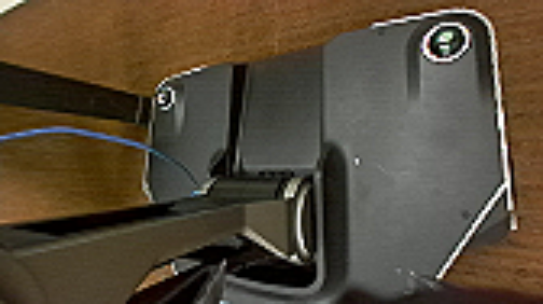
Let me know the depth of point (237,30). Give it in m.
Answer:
about 0.865 meters
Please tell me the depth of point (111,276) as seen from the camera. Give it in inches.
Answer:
about 7.3 inches
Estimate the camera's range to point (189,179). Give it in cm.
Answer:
about 59.1 centimeters
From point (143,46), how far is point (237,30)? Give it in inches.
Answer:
about 15.7 inches
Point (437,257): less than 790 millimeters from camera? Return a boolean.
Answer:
true
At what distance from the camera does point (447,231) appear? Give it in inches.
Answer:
about 14.7 inches
